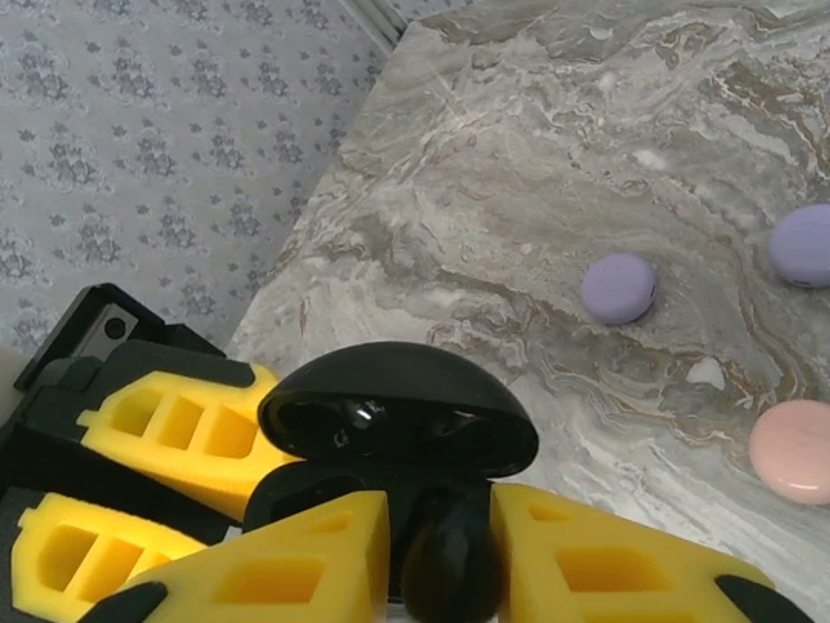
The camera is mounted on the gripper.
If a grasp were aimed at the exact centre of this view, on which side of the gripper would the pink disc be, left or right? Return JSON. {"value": "right"}
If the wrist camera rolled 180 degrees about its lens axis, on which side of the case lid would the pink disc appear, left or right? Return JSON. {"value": "left"}
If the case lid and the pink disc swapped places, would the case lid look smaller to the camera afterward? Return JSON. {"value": "yes"}
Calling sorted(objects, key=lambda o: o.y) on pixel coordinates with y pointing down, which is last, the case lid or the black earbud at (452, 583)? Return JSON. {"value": "the black earbud"}
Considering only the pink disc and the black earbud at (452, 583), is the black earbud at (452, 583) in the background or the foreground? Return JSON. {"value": "the foreground"}
